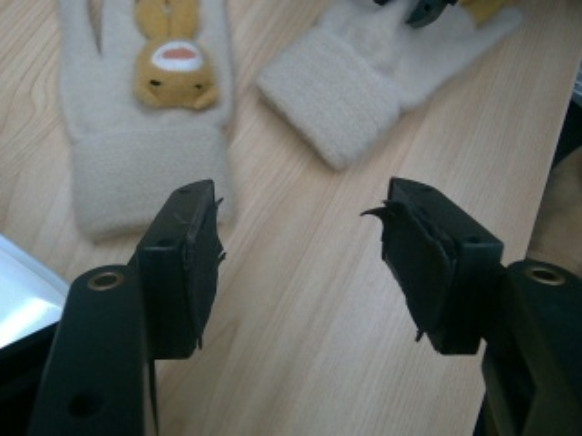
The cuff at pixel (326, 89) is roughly 7 cm across.
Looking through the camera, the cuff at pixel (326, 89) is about 22 cm away.
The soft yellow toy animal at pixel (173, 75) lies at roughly 20 cm from the camera.
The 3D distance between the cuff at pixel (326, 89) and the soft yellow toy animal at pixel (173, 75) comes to 8 cm.
